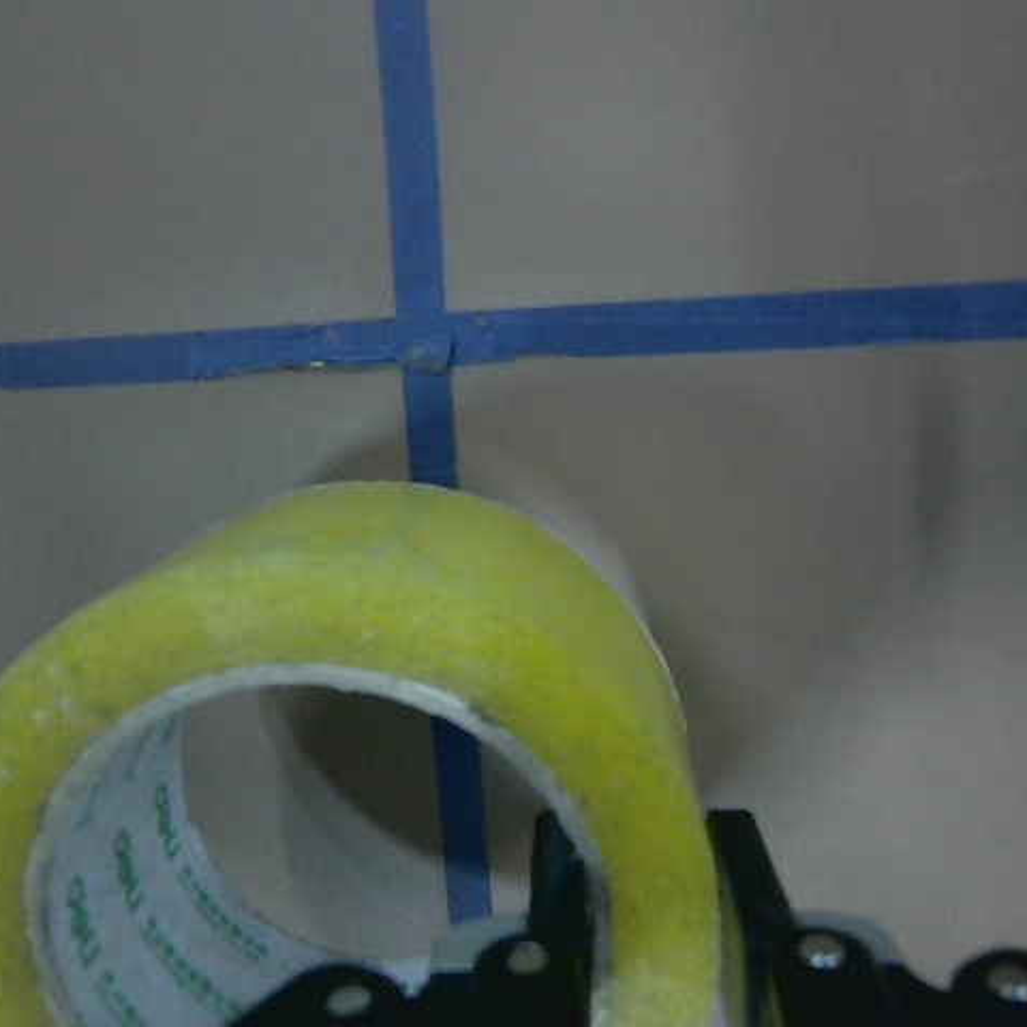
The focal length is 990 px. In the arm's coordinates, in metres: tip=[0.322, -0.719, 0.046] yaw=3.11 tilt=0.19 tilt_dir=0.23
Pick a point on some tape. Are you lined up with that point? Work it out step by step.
Tape: at (80, 903)
Going straight down, the gripper lands at: (645, 874)
Offset right in the picture: about -0.075 m
Offset up in the picture: about 0.009 m (measured in the arm's xy plane; from this camera angle, the point appears below the landing spot)
Picture right, in the arm's axes = (cos(yaw), sin(yaw)) = (cos(3.11), sin(3.11)) = (-1.000, 0.032)
Picture up, in the arm's axes = (-sin(yaw), cos(yaw)) = (-0.032, -1.000)
Move = offset right * picture right + offset up * picture up = -0.075 * (-1.000, 0.032) + 0.009 * (-0.032, -1.000) = (0.075, -0.011) m
New position = tip + move = (0.322, -0.719) + (0.075, -0.011) = (0.397, -0.730) m
Length of the move = sqrt(0.075^2 + (-0.011)^2) = 0.076 m
Lined up (within 0.02 m)? 0.076 >= 0.02, so no
